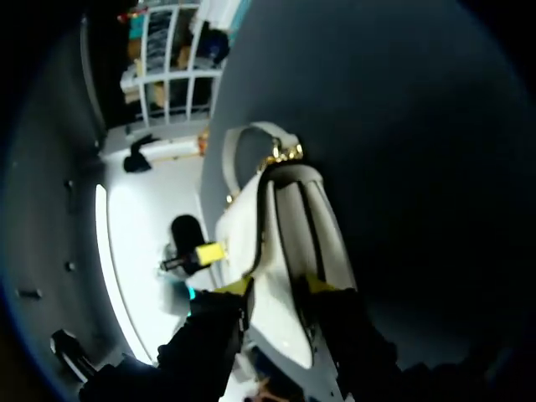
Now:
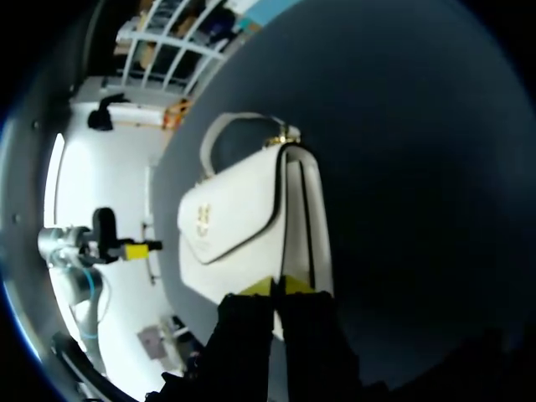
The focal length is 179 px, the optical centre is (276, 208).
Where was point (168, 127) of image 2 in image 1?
[205, 152]
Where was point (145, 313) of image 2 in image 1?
hidden
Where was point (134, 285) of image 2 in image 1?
hidden
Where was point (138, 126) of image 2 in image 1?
[176, 159]
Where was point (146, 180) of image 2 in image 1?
[198, 206]
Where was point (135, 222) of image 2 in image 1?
hidden
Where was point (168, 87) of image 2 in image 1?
[193, 116]
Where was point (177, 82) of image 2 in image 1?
[200, 109]
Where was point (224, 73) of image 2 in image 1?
[224, 89]
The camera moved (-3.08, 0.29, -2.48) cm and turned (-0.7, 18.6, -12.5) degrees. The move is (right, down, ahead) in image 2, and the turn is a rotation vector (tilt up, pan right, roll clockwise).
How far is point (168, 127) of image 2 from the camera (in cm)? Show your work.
Match in image 1: (205, 152)
Lens distortion: too large to triangulate
Estimated depth ~ 259.4 cm
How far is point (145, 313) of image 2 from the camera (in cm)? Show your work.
Match in image 1: hidden, so can't triangulate
Estimated depth ~ 179.3 cm
